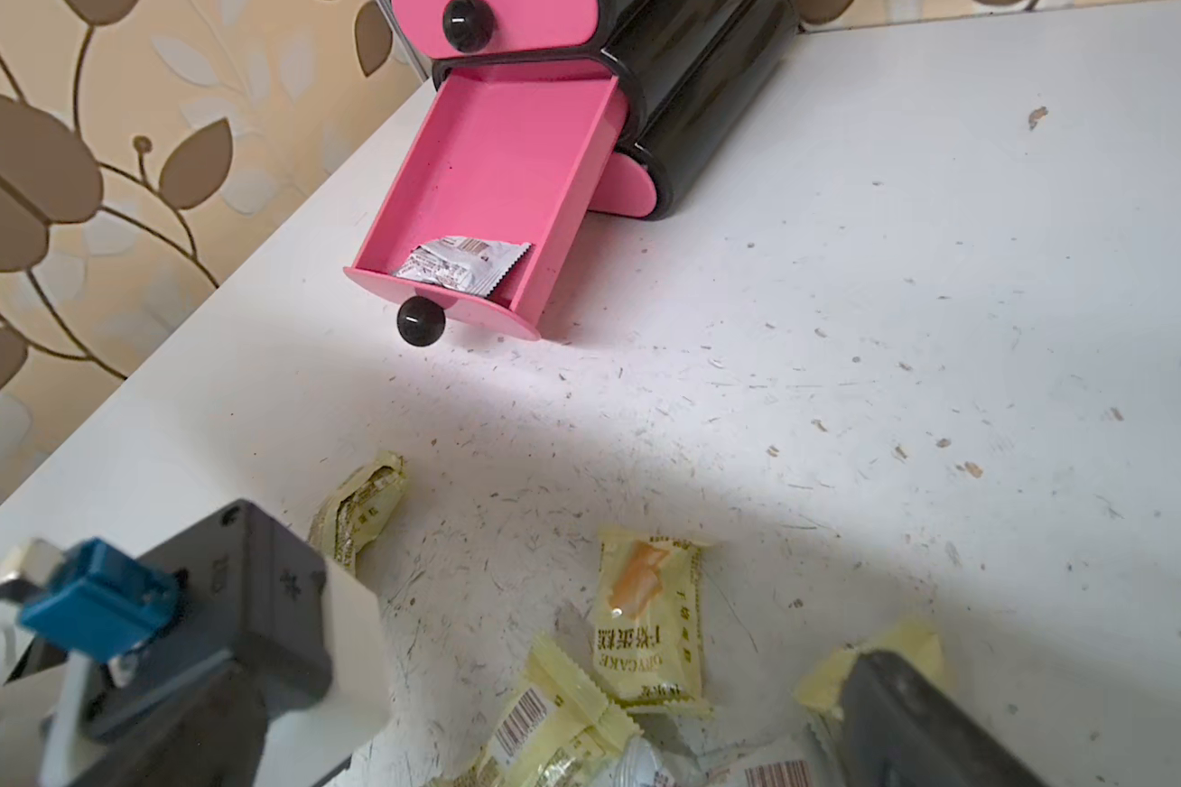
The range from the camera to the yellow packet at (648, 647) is 9.4in.
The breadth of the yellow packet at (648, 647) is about 1.8in.
